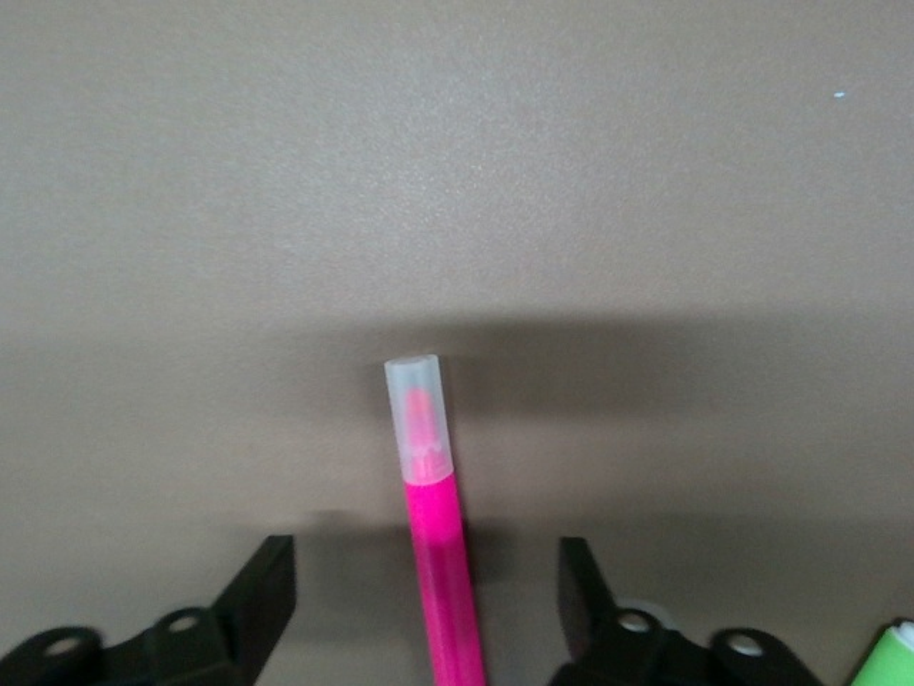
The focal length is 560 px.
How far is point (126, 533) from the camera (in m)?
0.18
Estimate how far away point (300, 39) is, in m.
0.15
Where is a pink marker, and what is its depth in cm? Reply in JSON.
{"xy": [414, 378], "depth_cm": 15.8}
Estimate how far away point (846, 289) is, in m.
0.15
